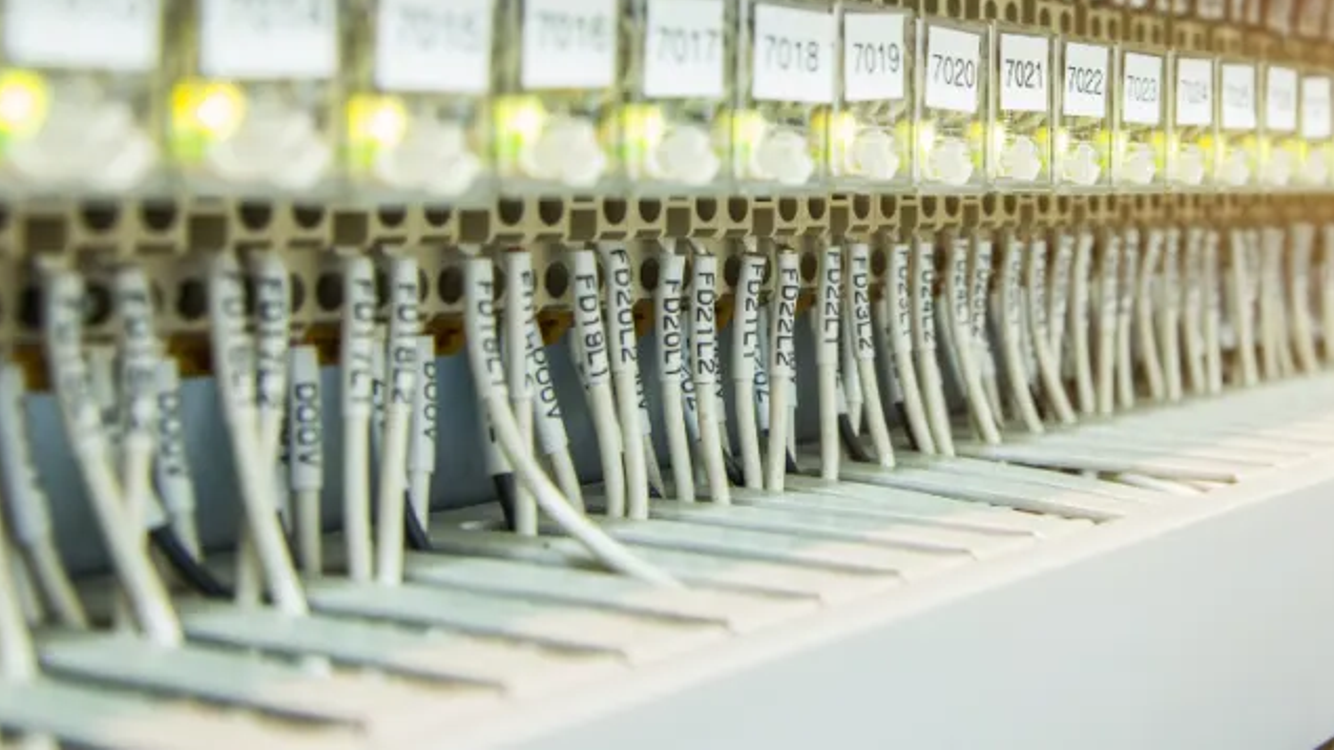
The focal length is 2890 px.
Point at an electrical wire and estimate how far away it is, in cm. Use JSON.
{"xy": [515, 442], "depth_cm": 54.5}
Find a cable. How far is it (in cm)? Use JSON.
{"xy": [97, 456], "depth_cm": 47.7}
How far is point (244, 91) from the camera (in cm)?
46.9
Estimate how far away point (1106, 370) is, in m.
0.775
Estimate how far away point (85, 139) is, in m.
0.442
